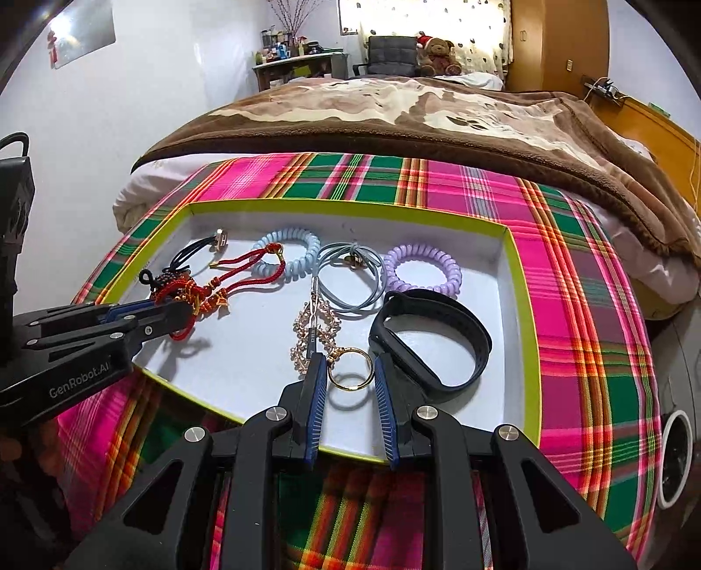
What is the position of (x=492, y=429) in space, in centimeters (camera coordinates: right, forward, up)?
(7.3, 11.0, -6.8)

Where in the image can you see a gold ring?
(351,371)

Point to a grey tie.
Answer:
(351, 281)

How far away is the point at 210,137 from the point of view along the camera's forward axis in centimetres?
48.9

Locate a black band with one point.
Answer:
(432, 338)

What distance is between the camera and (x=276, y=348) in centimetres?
15.0

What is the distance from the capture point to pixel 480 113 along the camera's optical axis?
73.9 centimetres

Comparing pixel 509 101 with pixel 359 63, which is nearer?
pixel 509 101

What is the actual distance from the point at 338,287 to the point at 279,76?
2630 mm

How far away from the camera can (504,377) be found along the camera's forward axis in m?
0.127

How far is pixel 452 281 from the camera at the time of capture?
16.3 cm

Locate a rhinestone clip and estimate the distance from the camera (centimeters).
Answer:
[313,333], 15.1 centimeters

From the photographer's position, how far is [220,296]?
17.0cm

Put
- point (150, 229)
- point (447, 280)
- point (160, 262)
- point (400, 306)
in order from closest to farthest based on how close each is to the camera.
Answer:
point (400, 306) < point (447, 280) < point (160, 262) < point (150, 229)

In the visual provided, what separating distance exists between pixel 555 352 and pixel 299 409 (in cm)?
15.6

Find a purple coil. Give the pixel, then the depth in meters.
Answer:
(423, 270), 0.179 meters

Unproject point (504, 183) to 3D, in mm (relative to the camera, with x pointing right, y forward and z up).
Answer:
(179, 253, 128)

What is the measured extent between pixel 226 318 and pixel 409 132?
0.417 m

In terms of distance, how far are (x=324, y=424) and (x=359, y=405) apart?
0.019 m

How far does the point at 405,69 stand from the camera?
5.201 feet

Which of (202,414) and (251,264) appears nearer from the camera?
(202,414)

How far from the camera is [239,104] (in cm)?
73.3
